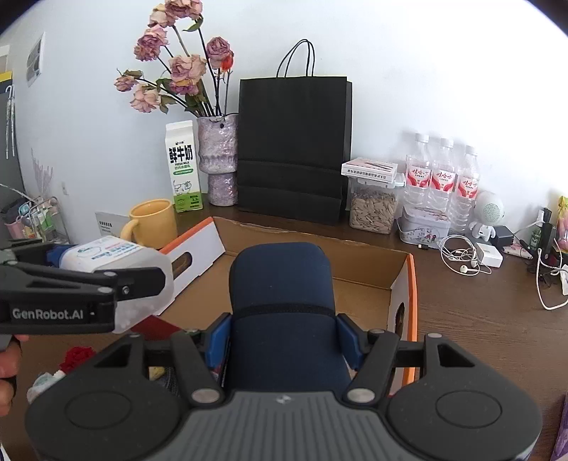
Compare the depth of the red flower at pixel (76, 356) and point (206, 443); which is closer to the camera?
Point (206, 443)

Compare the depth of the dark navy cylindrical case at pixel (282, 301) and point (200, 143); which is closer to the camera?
The dark navy cylindrical case at pixel (282, 301)

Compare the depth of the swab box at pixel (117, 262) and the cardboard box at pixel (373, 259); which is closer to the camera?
The swab box

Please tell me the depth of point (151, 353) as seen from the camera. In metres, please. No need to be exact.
About 0.08 m

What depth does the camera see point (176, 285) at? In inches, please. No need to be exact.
About 14 in

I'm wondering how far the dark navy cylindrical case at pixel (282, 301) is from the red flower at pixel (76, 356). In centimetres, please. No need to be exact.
About 27 cm

